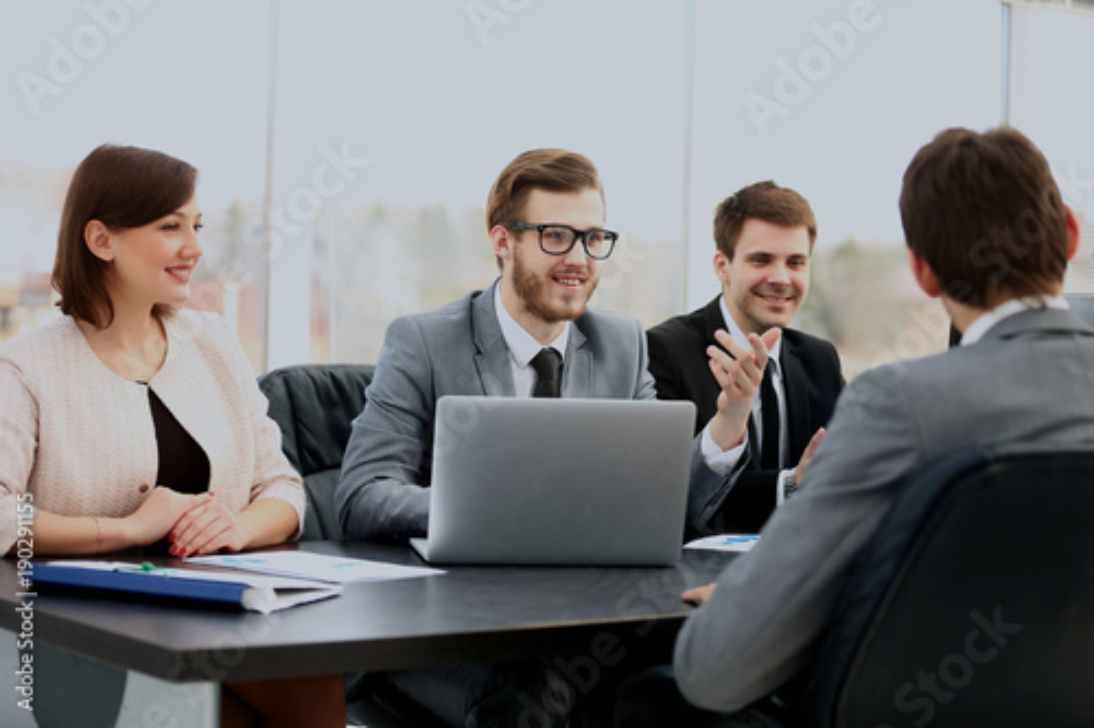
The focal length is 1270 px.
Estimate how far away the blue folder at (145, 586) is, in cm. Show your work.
Endpoints: (33, 568), (259, 594)
Actual span ≈ 29.1 cm
Span in pixels = √((259 - 33)² + (594 - 568)²) = 227 px
Distance from the camera = focal length × actual span / span in pixels = 1270 × 29.1 / 227 = 162.8 cm
